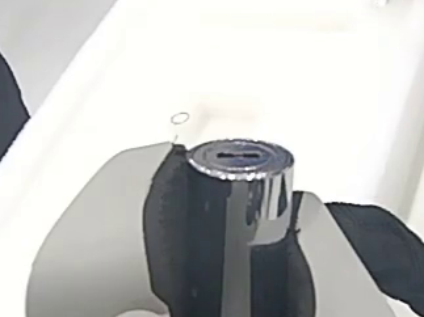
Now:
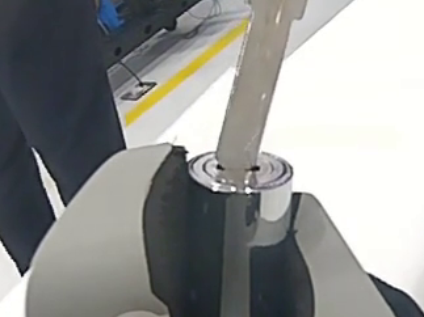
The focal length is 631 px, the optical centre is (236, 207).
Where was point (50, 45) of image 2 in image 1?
out of view
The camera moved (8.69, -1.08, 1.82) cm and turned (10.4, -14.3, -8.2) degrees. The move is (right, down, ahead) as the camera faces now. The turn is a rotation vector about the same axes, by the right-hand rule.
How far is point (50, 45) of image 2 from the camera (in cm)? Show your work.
Same point in image 1: out of view, so can't triangulate
Depth by eye ≈ 88.4 cm
